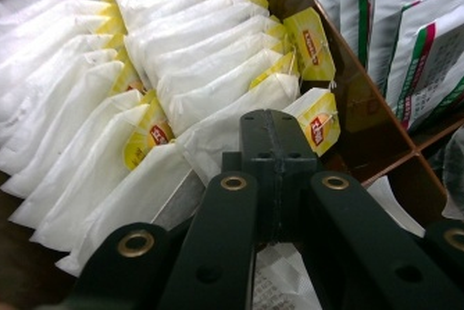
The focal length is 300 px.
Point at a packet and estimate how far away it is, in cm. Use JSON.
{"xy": [46, 182], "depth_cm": 9.8}
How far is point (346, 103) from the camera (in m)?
0.116
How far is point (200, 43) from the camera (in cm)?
11.5
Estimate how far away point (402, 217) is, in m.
0.088
